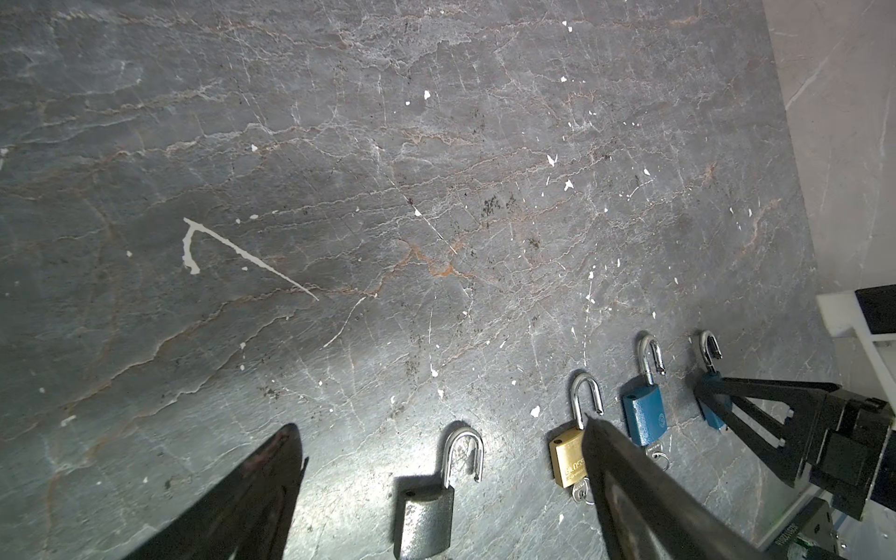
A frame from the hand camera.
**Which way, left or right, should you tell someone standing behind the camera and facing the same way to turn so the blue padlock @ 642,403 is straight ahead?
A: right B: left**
A

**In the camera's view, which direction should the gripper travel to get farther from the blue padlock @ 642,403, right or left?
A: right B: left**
B

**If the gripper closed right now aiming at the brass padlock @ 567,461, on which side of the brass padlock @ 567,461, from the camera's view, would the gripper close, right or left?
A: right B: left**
B

